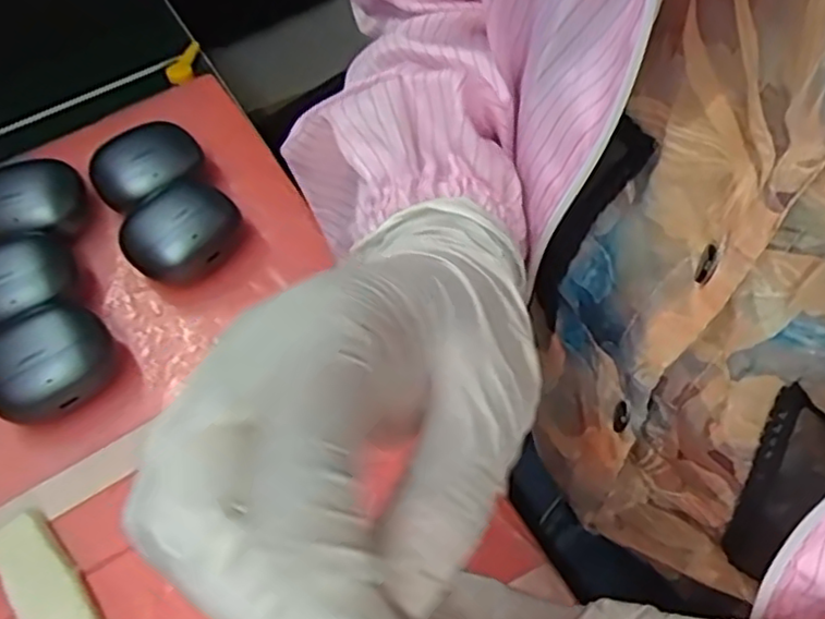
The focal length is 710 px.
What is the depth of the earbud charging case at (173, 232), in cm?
36.0
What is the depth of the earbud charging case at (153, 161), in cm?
38.1
